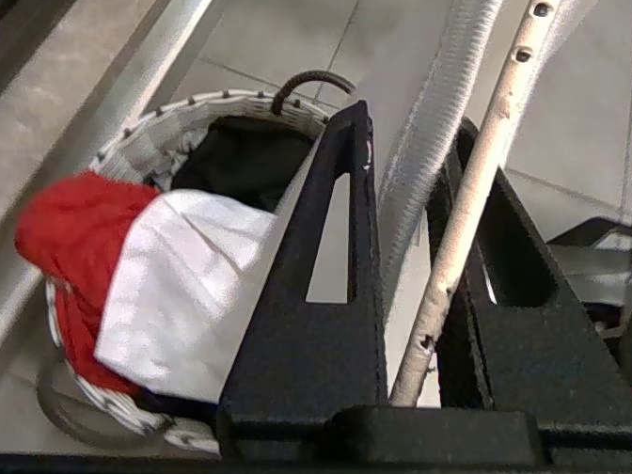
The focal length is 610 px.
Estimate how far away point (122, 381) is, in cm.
59.4
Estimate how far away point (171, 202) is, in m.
0.619
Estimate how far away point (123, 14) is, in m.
0.838
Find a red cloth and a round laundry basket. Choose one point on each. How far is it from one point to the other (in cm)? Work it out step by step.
Red cloth: at (78, 216), depth ≈ 59.6 cm
Round laundry basket: at (137, 157), depth ≈ 69.9 cm
Offset across the image ≈ 6.1 cm
Depth offset = 69.9 - 59.6 = 10.3 cm
Distance = √(offset across the image² + depth offset²) = √(6.1² + 10.3²) = 12.0 cm
